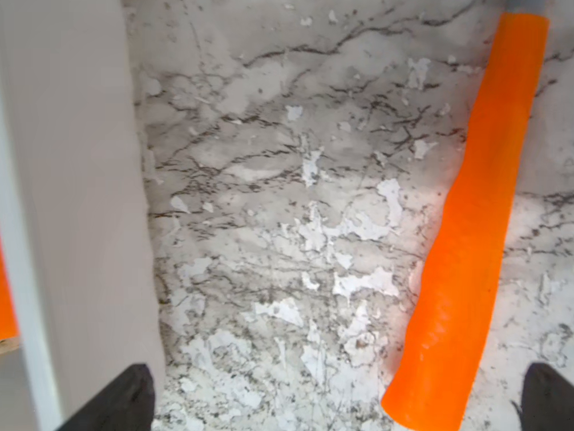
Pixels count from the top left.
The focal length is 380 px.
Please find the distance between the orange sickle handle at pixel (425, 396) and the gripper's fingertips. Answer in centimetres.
about 6.7 centimeters
